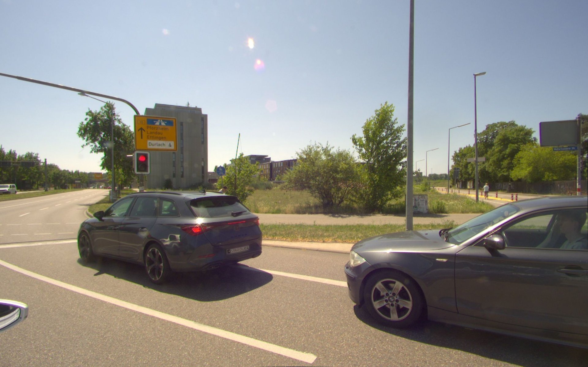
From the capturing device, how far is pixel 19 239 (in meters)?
9.40

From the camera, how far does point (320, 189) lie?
56.1 ft

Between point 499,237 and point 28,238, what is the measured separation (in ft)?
40.8

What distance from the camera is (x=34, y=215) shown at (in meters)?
17.2

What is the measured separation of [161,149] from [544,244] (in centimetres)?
1366

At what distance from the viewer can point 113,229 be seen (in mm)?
5568

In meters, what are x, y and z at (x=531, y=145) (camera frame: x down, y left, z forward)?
(-7.21, -40.55, 51.34)

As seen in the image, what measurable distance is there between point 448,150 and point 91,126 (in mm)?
41603

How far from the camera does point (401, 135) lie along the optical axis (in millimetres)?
17577

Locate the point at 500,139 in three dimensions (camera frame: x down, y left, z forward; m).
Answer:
(-9.20, -39.53, 57.74)

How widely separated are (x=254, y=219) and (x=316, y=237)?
143 inches

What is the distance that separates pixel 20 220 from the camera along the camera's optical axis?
14620 millimetres

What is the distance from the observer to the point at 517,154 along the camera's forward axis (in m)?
57.0

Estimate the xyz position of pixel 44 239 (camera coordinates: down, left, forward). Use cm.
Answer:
(151, 783, 942)

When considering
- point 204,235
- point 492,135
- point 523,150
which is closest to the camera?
point 204,235

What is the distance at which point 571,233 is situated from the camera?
2.86m

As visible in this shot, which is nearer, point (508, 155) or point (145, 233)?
point (145, 233)

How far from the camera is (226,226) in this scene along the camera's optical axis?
4.72m

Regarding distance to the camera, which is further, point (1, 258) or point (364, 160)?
point (364, 160)

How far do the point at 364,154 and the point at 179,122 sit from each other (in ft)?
34.6

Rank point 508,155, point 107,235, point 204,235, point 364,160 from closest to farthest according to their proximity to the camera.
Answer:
point 204,235 < point 107,235 < point 364,160 < point 508,155

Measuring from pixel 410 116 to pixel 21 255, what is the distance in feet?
34.4

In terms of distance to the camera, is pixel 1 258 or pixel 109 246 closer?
pixel 109 246
